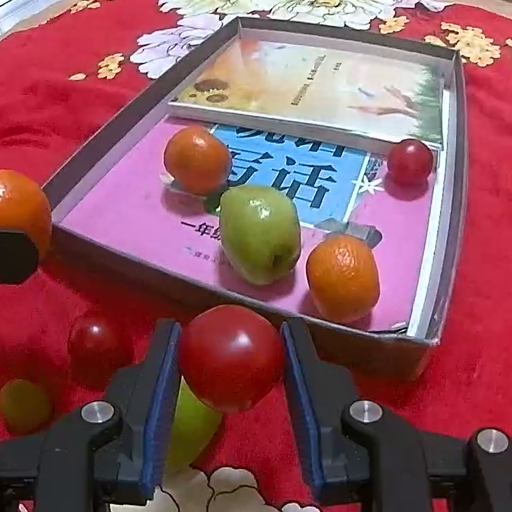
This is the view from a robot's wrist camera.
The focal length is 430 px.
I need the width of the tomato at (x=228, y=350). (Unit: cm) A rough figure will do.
My estimate is 3 cm.
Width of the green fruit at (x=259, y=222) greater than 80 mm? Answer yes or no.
no
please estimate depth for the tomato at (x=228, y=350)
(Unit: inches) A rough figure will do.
The depth is 4 in.
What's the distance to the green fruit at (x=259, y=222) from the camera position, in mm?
About 194 mm.
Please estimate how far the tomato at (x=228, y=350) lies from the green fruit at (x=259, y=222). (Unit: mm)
Somewhere around 97 mm.
